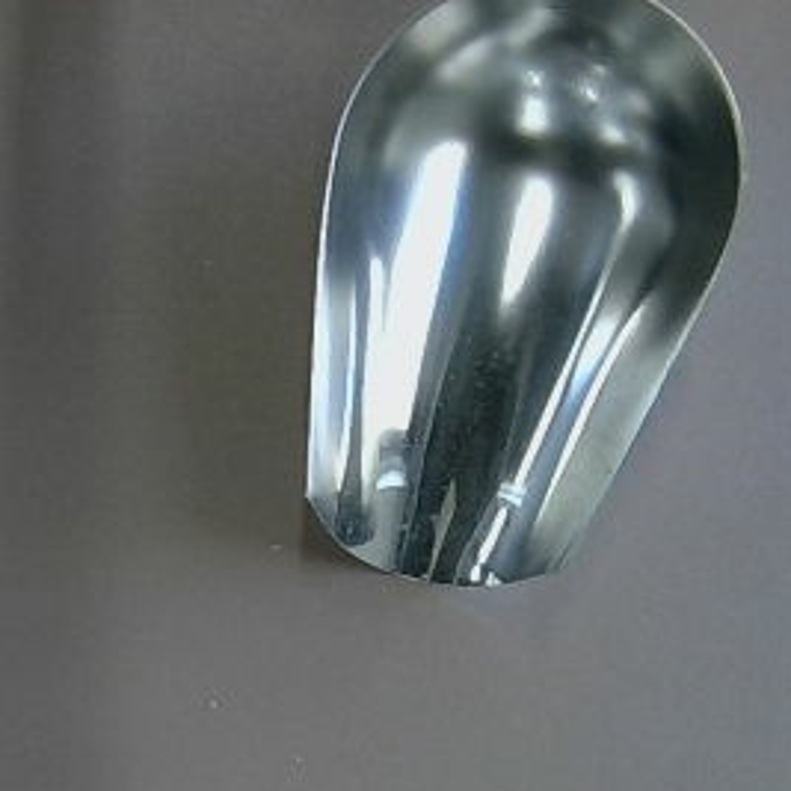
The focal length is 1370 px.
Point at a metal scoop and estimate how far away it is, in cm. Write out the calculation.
Pixel: (537, 167)
Edge pixels: (327, 192), (724, 242)
Size in pixels = sqrt((724 - 327)^2 + (242 - 192)^2) = 400 px
Actual size: about 9.4 cm
Distance = focal length * actual size / size in pixels = 1370 * 9.4 / 400 = 32.2 cm
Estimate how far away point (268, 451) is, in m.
0.361
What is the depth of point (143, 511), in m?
0.361
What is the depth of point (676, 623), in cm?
35.9
